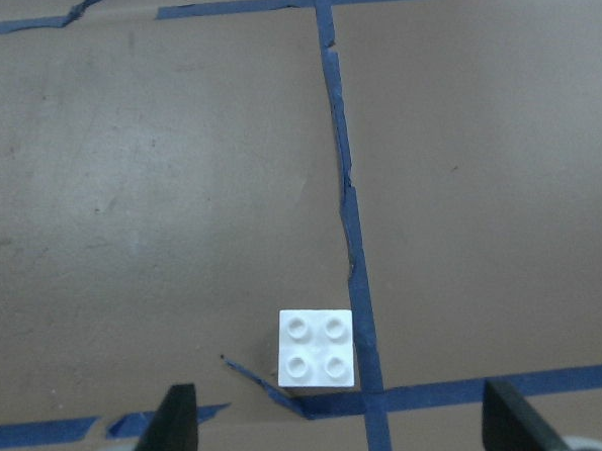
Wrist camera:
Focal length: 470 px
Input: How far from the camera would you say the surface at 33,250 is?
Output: Approx. 9.6 inches.
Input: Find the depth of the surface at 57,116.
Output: Approx. 10.7 inches.
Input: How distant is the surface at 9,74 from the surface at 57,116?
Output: Approx. 1.8 inches.
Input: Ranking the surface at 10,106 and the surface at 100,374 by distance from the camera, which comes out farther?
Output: The surface at 10,106.
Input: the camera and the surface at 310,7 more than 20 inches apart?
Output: Nope.
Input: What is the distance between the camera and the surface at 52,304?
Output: Approx. 9.2 inches.
